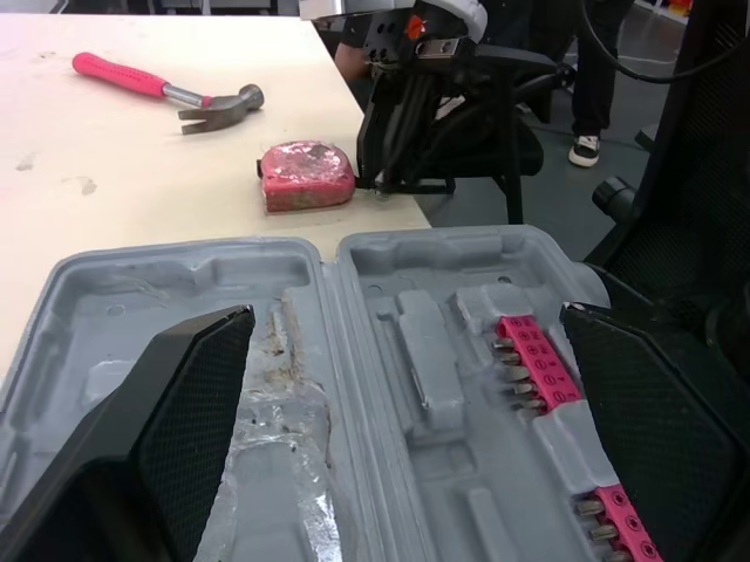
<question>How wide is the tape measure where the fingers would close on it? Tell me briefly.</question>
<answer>It's about 5.8 centimetres across.</answer>
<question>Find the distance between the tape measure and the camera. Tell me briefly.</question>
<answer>It's about 29.2 centimetres away.</answer>
